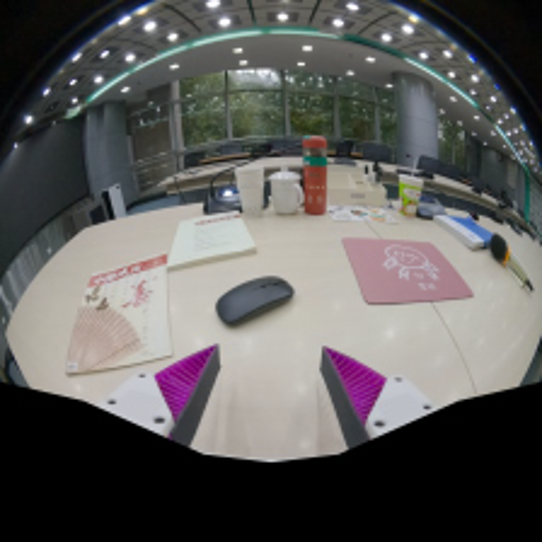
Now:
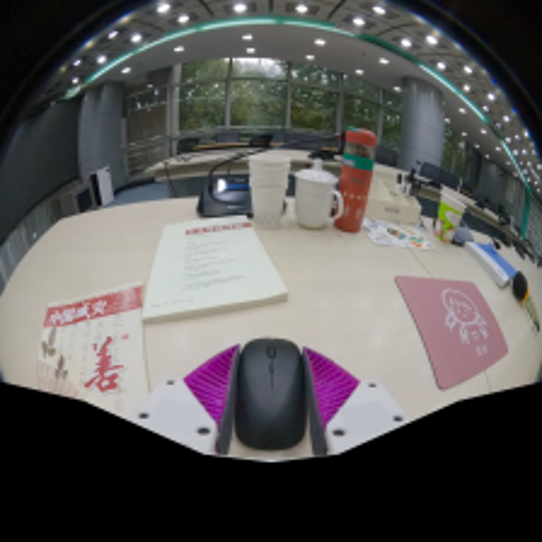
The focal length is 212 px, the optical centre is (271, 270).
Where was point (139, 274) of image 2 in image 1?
[163, 249]
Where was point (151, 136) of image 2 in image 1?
[157, 153]
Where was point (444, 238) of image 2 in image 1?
[406, 212]
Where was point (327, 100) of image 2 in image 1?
[325, 104]
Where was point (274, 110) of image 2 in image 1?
[276, 117]
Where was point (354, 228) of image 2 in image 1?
[318, 211]
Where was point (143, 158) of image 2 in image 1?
[151, 174]
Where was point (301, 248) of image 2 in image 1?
[274, 226]
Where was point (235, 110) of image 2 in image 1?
[238, 121]
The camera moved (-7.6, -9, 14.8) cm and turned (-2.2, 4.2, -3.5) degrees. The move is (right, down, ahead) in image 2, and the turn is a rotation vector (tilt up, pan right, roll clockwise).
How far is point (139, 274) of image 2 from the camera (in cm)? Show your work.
Same point in image 1: (163, 249)
Lens distortion: too large to triangulate
Estimated depth ~ 29.1 cm
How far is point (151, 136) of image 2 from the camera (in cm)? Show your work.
Same point in image 1: (157, 153)
Lens distortion: too large to triangulate
Estimated depth ~ 360.5 cm
